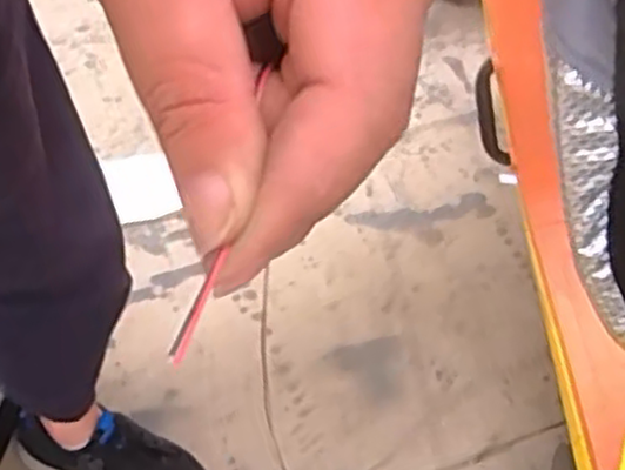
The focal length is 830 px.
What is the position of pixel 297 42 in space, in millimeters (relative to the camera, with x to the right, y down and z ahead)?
(-3, -35, 159)

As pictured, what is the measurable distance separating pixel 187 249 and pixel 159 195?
23.8 cm

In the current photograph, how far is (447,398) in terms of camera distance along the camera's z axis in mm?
1209

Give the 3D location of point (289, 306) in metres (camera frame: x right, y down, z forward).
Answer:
(-0.036, 0.106, 1.235)

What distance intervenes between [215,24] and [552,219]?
89.7 centimetres

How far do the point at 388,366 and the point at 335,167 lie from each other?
3.555 ft

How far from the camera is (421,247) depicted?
4.470 ft

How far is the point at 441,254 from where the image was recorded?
136.3 cm

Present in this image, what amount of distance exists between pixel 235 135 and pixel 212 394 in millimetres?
984

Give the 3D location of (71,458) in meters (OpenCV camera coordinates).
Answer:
(-0.293, 0.271, 0.972)

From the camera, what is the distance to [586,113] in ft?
1.456

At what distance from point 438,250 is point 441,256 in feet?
0.036

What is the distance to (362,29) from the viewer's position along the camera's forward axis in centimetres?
15.3

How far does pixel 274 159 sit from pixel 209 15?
0.031 metres

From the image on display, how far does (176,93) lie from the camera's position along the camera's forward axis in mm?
160

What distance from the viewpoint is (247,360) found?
3.773ft

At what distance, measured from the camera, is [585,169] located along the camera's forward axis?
0.466 m

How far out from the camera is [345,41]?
0.500 feet
